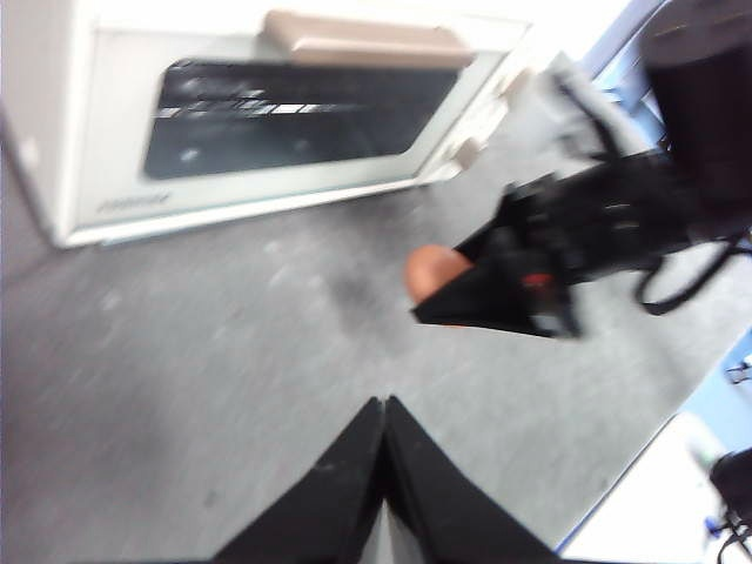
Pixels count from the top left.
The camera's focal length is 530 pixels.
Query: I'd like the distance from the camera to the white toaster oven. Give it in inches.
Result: 10.3
